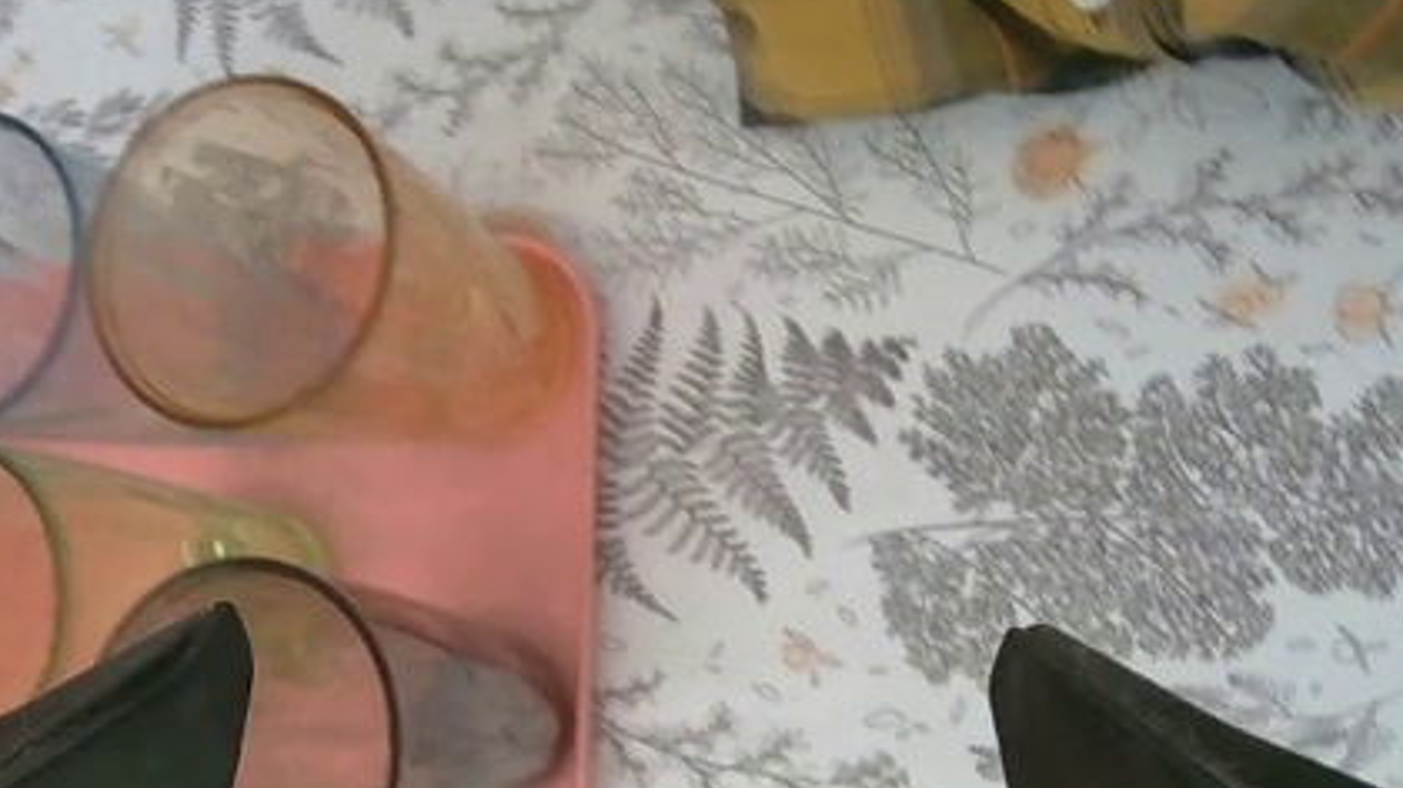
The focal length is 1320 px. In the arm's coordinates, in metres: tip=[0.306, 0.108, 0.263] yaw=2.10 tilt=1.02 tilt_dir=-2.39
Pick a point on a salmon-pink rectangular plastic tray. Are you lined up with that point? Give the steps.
Salmon-pink rectangular plastic tray: at (482, 535)
Where the gripper would land if lowered straight down: (927, 642)
Offset right in the image ≈ -0.140 m
Offset up in the image ≈ 0.033 m
Image right, in the arm's axes = (cos(yaw), sin(yaw)) = (cos(2.10), sin(2.10)) = (-0.505, 0.863)
Image up, in the arm's axes = (-sin(yaw), cos(yaw)) = (-0.863, -0.505)
Move = offset right × image right + offset up × image up = -0.140 × (-0.505, 0.863) + 0.033 × (-0.863, -0.505) = (0.042, -0.137) m
New position = tip + move = (0.306, 0.108) + (0.042, -0.137) = (0.348, -0.029) m
Distance to move = √(0.042² + (-0.137)²) = 0.143 m
Lined up (within 0.02 m)? 0.143 ≥ 0.02, so no
